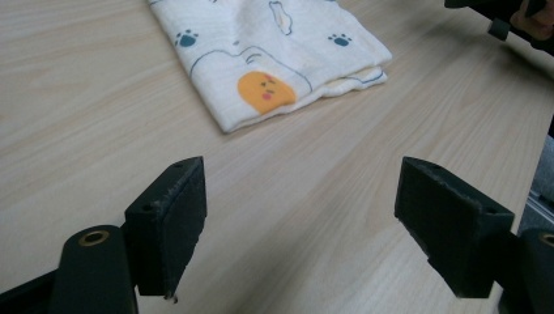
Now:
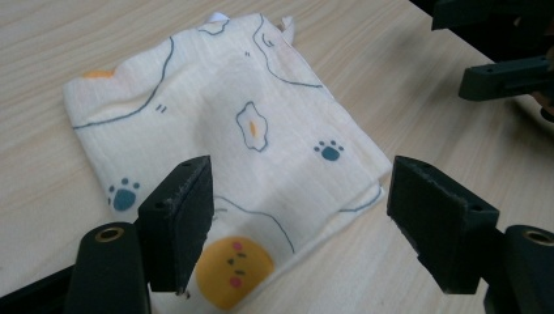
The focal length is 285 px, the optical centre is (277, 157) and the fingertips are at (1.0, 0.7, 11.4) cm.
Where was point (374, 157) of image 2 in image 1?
[376, 47]
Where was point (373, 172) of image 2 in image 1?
[375, 55]
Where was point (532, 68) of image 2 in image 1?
out of view
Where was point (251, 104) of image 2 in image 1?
[279, 4]
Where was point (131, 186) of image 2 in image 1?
[192, 34]
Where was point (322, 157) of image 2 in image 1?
[334, 43]
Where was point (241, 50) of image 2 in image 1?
out of view
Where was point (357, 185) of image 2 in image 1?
[362, 60]
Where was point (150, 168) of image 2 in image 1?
[206, 28]
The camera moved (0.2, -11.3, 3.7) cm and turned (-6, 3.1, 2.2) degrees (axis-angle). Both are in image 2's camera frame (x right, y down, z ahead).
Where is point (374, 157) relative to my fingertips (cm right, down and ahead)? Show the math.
In image 1: (376, 47)
Lens distortion: small
With the camera's turn undone = (376, 47) rotated by (6, -3.1, -2.2) degrees = (358, 10)
Shift in y = 10 - 157 = -147 px
Pixels from centre = 10 - 157 = -147 px
Depth = (focal length · move down - pixels from centre · move ahead) / shift = (285 · (-11.3) - (-147) · 3.7) / (-147) = (-3220.5 - (-543.9)) / (-147) = -2676.6 / (-147) = 18.2 cm
Right of the camera = (x - centre x) · depth / focal length = (374 - 277) · 18.2 / 285 = 6.2 cm
Down from the camera = (y - centre y) · depth / focal length = (157 - 157) · 18.2 / 285 = 0.0 cm
Offset = (right, down, depth) - fingertips = (6.2, 0.0, 18.2) - (1.0, 0.7, 11.4) = (5.2, -0.7, 6.8) cm
Between the fingers? no
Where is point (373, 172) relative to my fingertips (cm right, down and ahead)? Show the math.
In image 1: (375, 55)
Lens distortion: small
With the camera's turn undone = (375, 55) rotated by (6, -3.1, -2.2) degrees = (357, 18)
Shift in y = 18 - 172 = -154 px
Pixels from centre = 18 - 157 = -139 px
Depth = (focal length · move down - pixels from centre · move ahead) / shift = (285 · (-11.3) - (-139) · 3.7) / (-154) = (-3220.5 - (-514.3)) / (-154) = -2706.2 / (-154) = 17.6 cm
Right of the camera = (x - centre x) · depth / focal length = (373 - 277) · 17.6 / 285 = 5.9 cm
Down from the camera = (y - centre y) · depth / focal length = (172 - 157) · 17.6 / 285 = 0.9 cm
Offset = (right, down, depth) - fingertips = (5.9, 0.9, 17.6) - (1.0, 0.7, 11.4) = (4.9, 0.2, 6.2) cm
Between the fingers? no
